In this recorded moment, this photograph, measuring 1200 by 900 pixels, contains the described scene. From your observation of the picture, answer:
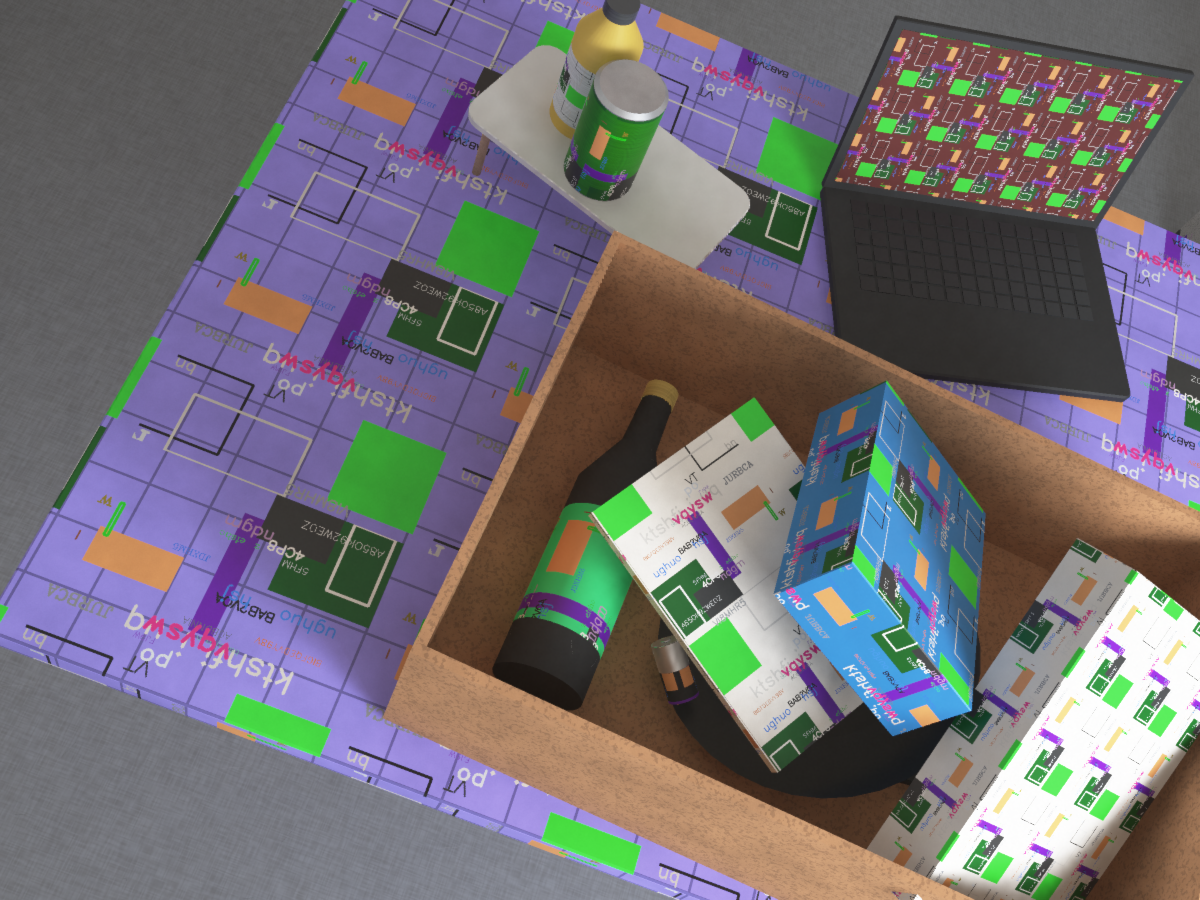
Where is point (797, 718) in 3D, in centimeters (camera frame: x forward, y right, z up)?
(103.4, 15.1, -20.6)

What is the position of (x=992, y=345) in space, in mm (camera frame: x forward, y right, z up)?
(1365, 397, 106)

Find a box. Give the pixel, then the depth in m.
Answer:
(887, 562), 0.944 m

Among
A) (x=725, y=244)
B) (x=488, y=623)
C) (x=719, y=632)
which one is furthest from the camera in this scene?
(x=725, y=244)

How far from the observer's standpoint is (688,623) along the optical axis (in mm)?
1031

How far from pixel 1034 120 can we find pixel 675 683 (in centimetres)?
69.9

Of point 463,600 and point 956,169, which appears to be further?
point 956,169

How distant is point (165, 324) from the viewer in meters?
1.159

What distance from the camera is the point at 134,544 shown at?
3.507ft

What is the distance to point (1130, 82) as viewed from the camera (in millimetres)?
1335

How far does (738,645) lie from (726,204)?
448 mm

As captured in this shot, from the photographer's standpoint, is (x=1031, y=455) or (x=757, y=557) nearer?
(x=757, y=557)

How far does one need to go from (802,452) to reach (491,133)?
16.20 inches

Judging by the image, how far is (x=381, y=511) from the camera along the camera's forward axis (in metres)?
1.134

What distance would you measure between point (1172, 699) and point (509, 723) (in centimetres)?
49.9

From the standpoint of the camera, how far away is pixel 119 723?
6.079ft

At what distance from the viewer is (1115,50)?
300.5 centimetres

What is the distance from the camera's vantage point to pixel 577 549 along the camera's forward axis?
108.0 centimetres

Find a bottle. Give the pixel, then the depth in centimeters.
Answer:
[581, 572], 106.8 centimeters
